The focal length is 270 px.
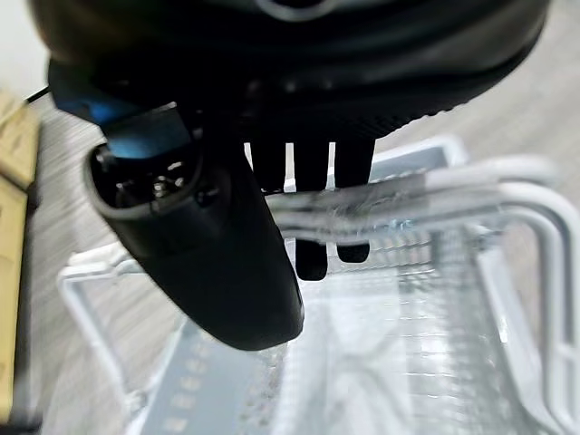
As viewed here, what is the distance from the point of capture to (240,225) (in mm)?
60

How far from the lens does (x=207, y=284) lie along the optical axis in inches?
2.59

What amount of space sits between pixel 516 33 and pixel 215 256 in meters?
0.075

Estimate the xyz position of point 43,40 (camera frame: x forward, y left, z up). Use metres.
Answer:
(0.047, 0.043, 0.033)

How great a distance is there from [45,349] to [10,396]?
0.220 meters

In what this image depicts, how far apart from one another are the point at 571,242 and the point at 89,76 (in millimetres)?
234

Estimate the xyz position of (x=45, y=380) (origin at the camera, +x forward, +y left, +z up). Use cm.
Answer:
(90.4, 81.4, -51.6)

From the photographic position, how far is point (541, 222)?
0.502 ft

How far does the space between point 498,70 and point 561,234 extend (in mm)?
159

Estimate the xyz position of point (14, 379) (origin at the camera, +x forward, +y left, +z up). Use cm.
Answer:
(85.3, 87.5, -48.9)

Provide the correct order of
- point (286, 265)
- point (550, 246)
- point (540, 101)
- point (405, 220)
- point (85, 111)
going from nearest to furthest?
point (85, 111)
point (286, 265)
point (405, 220)
point (550, 246)
point (540, 101)

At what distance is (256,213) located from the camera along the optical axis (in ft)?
0.213

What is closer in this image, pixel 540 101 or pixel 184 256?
pixel 184 256

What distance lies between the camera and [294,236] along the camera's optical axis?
0.369ft

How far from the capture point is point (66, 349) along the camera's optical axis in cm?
95.3

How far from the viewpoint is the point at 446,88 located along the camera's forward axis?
2.25 inches

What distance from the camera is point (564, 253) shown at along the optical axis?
163mm

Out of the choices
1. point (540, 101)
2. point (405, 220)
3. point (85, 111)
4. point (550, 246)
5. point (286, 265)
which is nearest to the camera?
point (85, 111)

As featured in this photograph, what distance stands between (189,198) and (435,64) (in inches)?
2.09

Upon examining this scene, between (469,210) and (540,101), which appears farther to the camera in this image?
(540,101)

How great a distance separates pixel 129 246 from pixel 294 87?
4.6 centimetres

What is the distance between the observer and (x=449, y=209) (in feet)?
0.417
